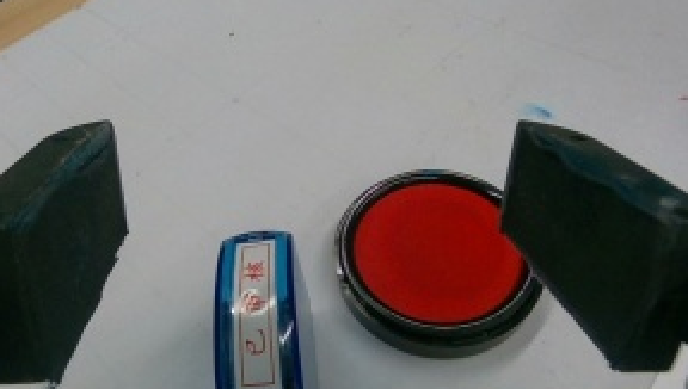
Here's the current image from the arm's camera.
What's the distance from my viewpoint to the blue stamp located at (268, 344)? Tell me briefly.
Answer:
Roughly 114 mm.
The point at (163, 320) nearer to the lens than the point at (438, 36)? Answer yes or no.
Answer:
Yes
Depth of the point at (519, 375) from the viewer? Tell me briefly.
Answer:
Somewhere near 166 mm.
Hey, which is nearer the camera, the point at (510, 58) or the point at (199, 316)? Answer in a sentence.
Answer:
The point at (199, 316) is in front.
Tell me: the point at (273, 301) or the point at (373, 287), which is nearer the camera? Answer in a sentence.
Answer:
The closer one is the point at (273, 301).
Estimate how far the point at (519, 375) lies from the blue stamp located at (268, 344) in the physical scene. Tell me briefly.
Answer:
Best guess: 90 mm.
